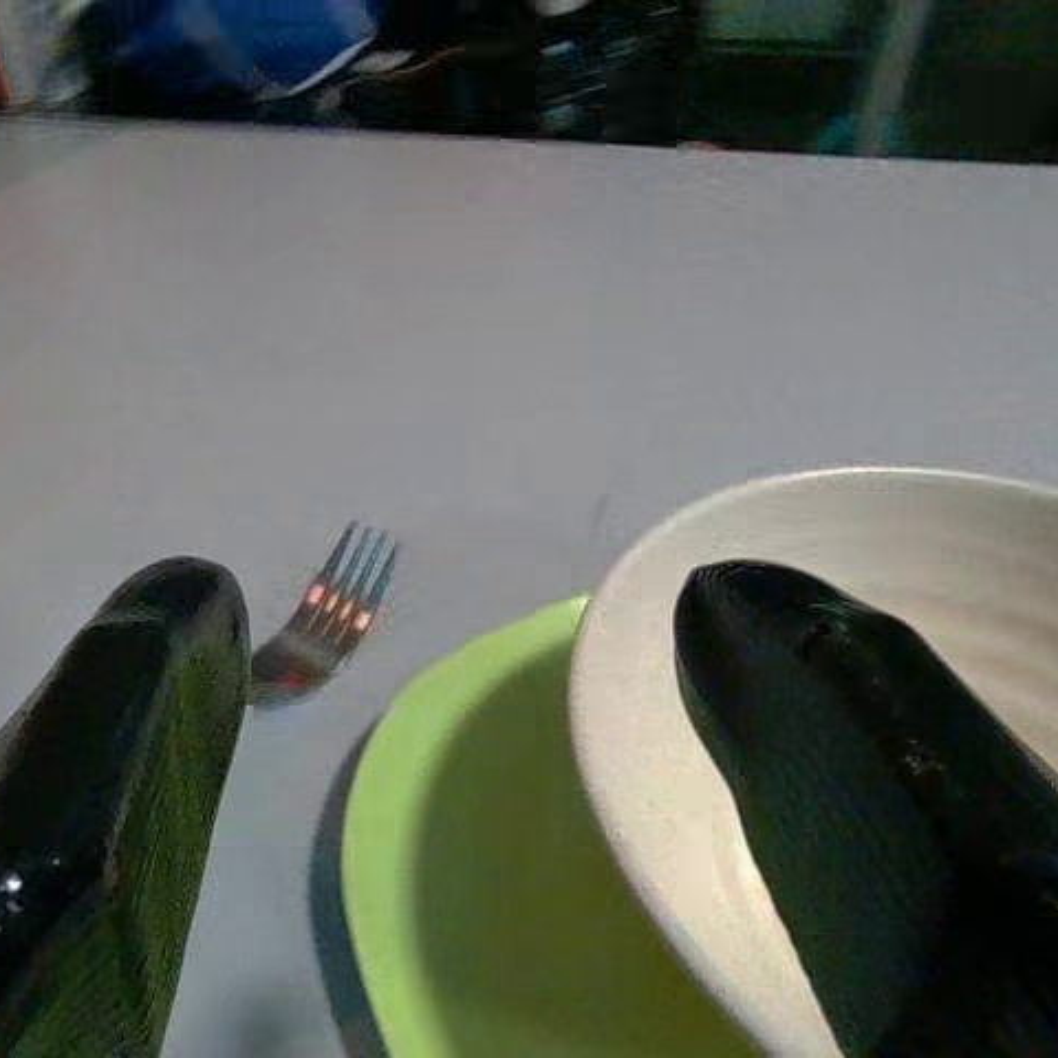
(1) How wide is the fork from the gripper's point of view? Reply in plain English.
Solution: Somewhere near 22 mm.
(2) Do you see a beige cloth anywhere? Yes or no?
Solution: no
